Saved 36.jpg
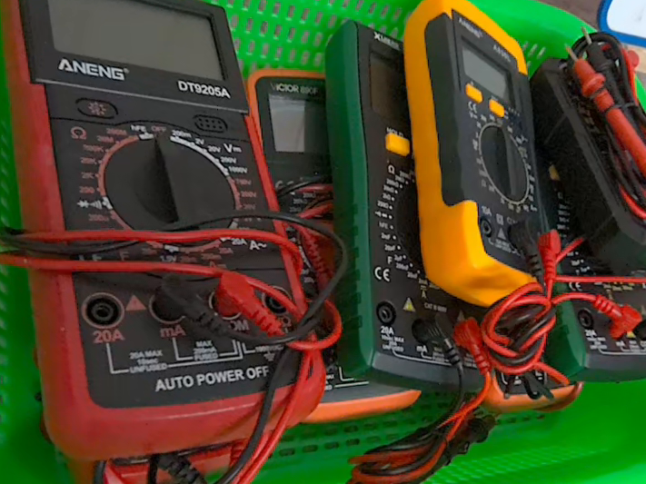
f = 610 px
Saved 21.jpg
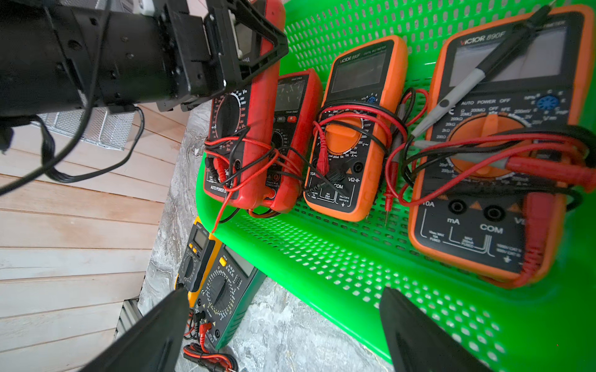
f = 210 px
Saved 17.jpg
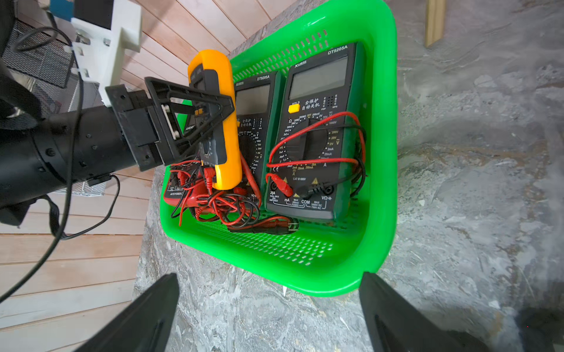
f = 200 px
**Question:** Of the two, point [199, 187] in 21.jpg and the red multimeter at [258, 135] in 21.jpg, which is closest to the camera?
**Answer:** The red multimeter at [258, 135] in 21.jpg.

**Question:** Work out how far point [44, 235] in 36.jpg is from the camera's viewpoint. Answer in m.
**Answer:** 0.202 m.

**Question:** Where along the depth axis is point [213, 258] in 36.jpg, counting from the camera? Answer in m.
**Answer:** 0.223 m.

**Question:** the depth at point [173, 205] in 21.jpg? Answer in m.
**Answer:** 0.543 m.

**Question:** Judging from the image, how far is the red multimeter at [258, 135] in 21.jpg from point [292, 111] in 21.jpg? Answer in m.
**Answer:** 0.091 m.

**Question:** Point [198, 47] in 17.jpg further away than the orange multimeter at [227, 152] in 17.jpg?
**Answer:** Yes.

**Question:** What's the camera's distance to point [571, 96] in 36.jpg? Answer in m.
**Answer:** 0.300 m.

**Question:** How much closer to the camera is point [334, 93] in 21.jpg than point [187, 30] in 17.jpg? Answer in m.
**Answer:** 0.260 m.

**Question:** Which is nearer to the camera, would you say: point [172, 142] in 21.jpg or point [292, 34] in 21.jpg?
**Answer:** Point [292, 34] in 21.jpg.

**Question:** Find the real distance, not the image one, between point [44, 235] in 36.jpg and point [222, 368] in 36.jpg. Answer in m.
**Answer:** 0.064 m.

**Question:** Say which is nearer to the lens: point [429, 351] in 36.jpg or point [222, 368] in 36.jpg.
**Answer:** Point [222, 368] in 36.jpg.

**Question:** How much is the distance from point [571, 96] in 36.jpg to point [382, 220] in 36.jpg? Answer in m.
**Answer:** 0.122 m.

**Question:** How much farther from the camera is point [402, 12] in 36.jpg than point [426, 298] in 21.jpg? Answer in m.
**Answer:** 0.178 m.

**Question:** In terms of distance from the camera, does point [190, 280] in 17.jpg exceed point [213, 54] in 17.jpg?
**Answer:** Yes.

